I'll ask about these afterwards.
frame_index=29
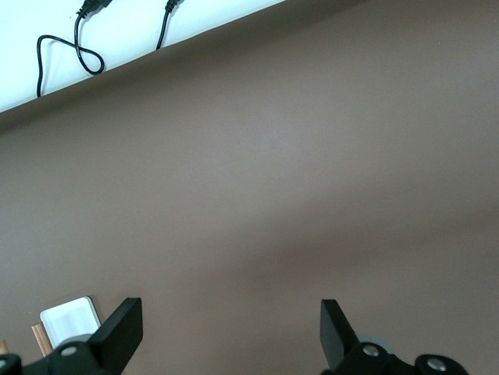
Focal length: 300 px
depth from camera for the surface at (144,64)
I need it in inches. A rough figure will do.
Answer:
About 22 inches
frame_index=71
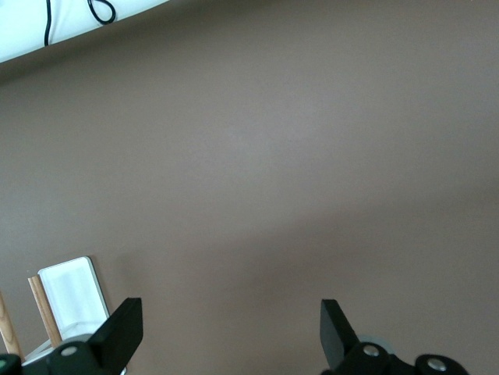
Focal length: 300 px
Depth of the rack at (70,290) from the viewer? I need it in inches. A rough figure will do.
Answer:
About 23 inches
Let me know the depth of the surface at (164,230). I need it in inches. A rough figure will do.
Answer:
About 22 inches
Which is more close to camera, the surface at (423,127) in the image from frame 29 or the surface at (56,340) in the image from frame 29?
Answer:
The surface at (423,127) in the image from frame 29
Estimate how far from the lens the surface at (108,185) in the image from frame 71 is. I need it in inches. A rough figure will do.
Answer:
About 22 inches
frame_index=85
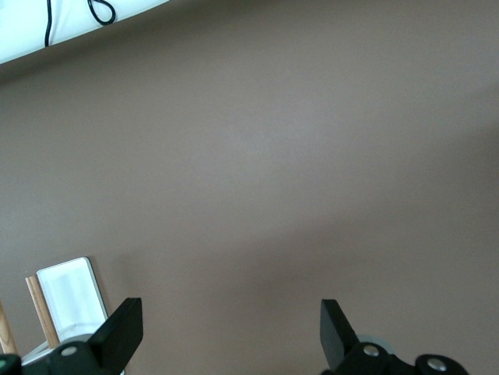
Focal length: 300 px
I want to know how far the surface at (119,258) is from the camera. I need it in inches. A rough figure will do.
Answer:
About 22 inches
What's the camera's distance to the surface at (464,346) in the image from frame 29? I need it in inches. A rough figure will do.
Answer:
About 21 inches
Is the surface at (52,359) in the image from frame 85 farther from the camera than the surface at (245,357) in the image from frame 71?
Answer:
No
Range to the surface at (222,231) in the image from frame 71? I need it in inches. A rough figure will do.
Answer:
About 21 inches
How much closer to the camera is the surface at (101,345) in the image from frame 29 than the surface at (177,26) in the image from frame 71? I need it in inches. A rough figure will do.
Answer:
16 inches
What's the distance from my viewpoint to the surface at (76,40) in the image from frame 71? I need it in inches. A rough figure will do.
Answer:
About 22 inches
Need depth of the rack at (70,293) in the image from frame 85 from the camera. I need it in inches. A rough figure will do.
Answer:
About 22 inches
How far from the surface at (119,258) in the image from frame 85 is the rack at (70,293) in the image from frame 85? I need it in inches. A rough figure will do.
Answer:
About 5 inches
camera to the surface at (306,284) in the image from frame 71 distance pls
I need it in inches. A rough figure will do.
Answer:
About 21 inches
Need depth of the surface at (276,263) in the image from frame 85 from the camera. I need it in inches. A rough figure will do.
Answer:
About 21 inches
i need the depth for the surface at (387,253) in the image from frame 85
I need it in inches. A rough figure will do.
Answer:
About 20 inches
